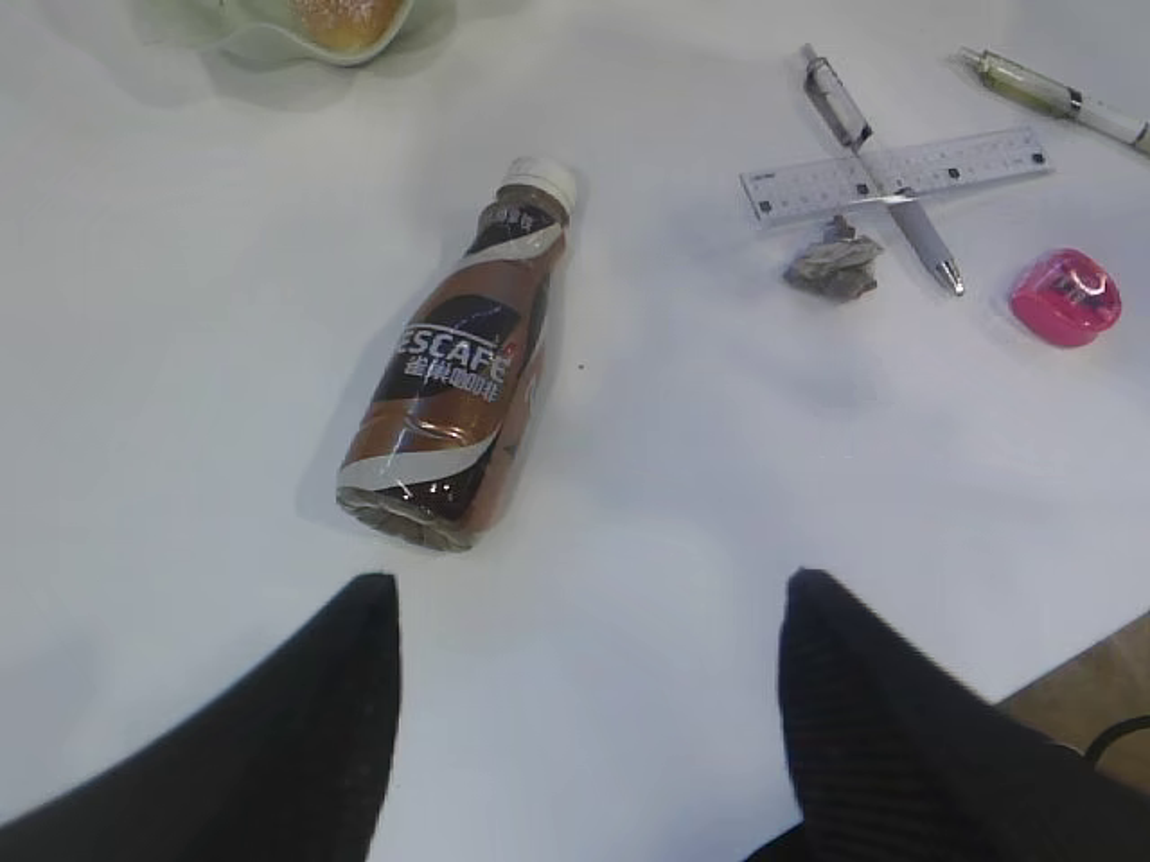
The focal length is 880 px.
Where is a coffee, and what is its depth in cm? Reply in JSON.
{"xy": [460, 360], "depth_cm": 31.9}
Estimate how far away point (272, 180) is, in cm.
41.0
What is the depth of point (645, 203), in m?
0.414
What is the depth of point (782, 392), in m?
0.382
